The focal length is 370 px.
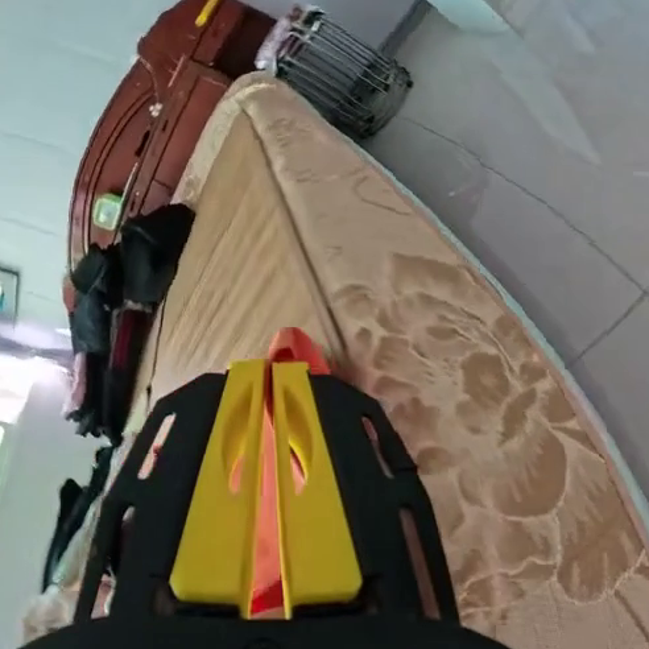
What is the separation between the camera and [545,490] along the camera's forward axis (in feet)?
0.529

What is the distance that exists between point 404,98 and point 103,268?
5.151ft

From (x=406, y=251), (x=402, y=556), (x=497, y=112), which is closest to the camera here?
(x=402, y=556)

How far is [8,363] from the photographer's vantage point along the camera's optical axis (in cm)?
220.7

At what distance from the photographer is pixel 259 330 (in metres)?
0.451

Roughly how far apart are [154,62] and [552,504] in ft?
6.805

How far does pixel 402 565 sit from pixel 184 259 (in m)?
1.437

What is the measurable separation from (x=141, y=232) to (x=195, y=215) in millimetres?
248

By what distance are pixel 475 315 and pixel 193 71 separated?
1.793m

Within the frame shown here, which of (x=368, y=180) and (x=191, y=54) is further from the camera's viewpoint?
(x=191, y=54)

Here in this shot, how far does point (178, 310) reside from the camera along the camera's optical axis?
1.026 metres

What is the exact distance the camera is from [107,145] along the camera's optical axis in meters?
1.651

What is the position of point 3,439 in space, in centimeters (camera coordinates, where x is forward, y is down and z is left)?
(183.4, 73.5, 221.1)

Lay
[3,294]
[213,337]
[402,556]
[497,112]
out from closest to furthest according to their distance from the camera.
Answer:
[402,556] → [213,337] → [497,112] → [3,294]

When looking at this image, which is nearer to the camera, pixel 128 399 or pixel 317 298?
pixel 317 298

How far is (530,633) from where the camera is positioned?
0.113 meters

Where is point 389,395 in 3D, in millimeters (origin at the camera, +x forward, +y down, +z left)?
(233, 44, -43)

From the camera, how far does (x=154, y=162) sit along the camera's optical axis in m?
1.668

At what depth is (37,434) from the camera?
78.53 inches

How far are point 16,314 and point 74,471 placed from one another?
1325 millimetres

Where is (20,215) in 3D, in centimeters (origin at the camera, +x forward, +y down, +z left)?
(181.4, -78.3, 189.5)

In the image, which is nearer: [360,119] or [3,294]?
[360,119]

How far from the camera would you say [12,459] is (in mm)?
1767
